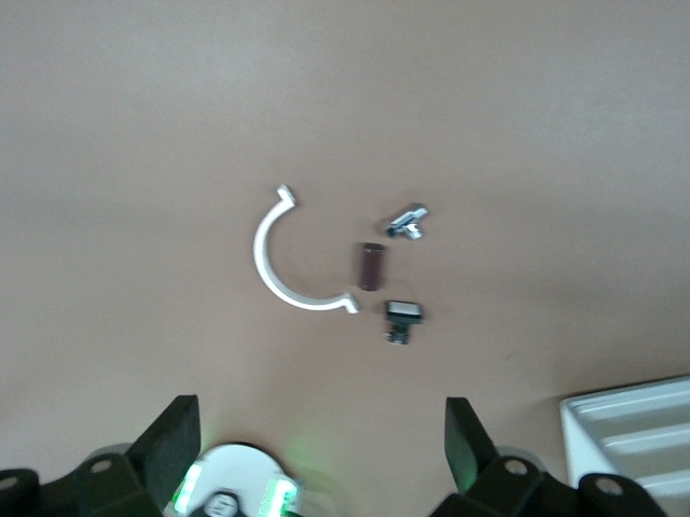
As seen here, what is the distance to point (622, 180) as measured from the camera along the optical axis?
0.531 meters

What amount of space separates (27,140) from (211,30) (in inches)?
11.64

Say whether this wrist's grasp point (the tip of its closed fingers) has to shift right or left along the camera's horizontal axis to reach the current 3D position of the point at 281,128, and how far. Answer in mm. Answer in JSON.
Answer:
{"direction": "left", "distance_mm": 75}

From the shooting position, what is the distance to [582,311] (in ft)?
1.946

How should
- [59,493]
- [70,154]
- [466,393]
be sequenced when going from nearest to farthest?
[59,493], [70,154], [466,393]

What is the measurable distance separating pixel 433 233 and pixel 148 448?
1.615 ft

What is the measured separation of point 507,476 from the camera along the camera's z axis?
10.2cm

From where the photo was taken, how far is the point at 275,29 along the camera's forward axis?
0.497 m

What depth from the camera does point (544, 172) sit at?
0.533m

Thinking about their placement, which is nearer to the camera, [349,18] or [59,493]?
[59,493]

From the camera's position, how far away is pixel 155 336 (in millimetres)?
644

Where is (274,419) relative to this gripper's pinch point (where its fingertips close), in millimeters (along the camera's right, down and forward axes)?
(-111, 194, 519)

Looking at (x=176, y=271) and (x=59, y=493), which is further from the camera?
(x=176, y=271)

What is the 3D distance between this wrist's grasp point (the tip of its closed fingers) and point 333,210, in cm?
42.2

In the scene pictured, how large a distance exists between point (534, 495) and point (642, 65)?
22.55 inches

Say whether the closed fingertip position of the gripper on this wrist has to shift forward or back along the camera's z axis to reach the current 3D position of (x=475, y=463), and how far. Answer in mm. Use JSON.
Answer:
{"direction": "back", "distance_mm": 48}

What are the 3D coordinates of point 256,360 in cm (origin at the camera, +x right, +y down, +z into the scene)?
(-14.3, 15.1, 64.8)

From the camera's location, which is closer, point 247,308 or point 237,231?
point 237,231

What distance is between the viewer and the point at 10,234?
23.69 inches

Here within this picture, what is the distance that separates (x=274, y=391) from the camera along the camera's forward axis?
0.665 metres

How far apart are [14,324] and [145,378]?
0.217 m

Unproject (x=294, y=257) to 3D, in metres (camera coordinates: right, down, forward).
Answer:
(-0.075, -0.007, 0.589)

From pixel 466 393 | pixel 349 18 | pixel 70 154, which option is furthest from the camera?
pixel 466 393

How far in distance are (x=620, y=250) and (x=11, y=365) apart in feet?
3.098

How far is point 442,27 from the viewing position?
48.7 cm

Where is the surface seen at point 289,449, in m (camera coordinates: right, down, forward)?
(-0.099, 0.315, 0.701)

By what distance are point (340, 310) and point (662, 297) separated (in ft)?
1.488
